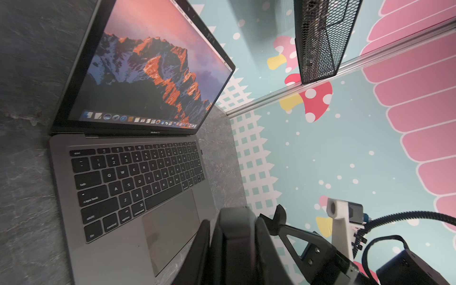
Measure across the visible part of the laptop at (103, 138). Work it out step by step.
Physical span: about 30.0 cm
Edge pixels: (49, 131), (201, 151)
Span in pixels = sqrt((201 - 49)^2 + (151 - 131)^2) = 153 px
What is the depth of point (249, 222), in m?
0.071
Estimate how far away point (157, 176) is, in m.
0.295
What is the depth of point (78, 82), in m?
0.165
